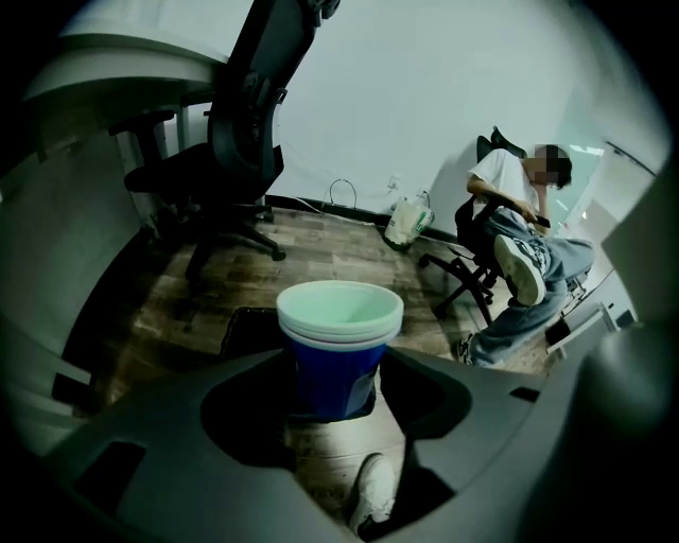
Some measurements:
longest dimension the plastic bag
Approximately 33.8 cm
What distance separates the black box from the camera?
Approximately 27.2 cm
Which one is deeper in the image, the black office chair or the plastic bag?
The plastic bag
